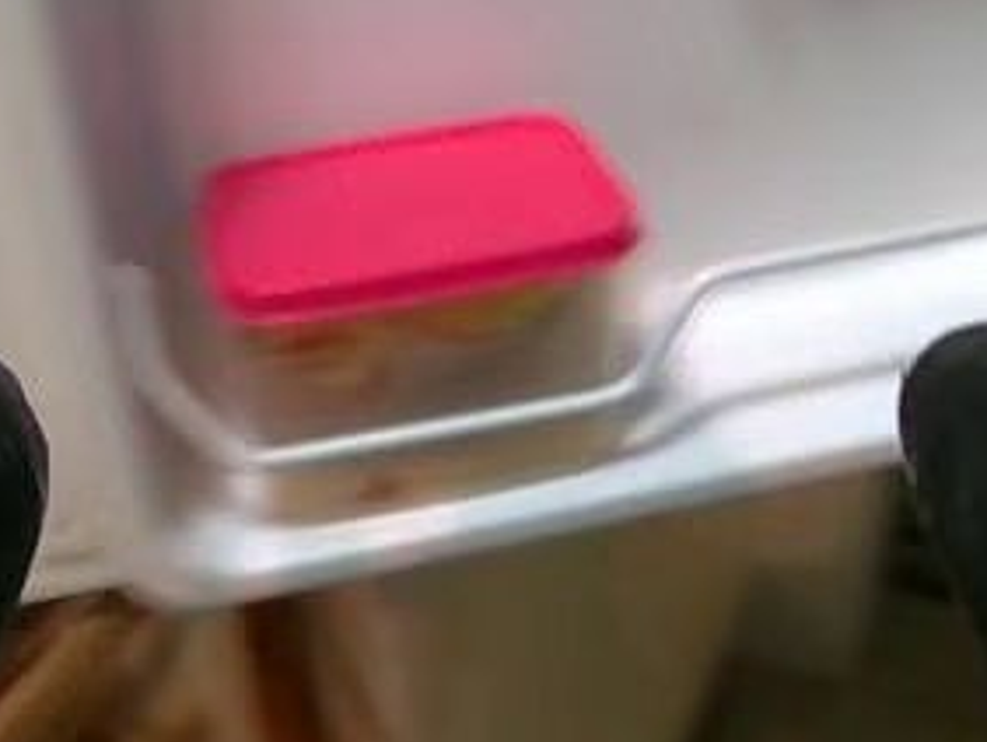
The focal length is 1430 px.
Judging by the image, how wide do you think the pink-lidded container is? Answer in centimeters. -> About 7.9 centimeters, judging by the image.
